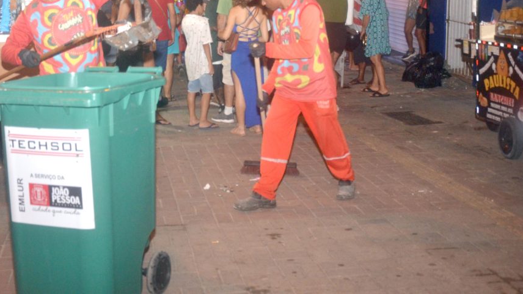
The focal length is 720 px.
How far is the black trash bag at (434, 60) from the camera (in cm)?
1169.5
